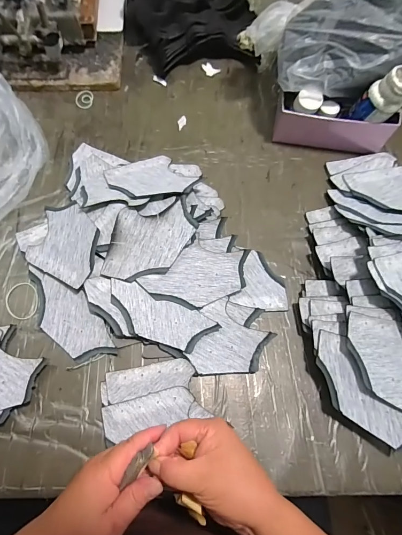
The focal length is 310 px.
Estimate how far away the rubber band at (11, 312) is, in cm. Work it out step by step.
Edges: (21, 282), (21, 321)
Real span ≈ 5.4 cm
Span in the image = 321 - 282 = 39 px
Distance from the camera = focal length × real span / span in the image = 310 × 5.4 / 39 = 42.9 cm
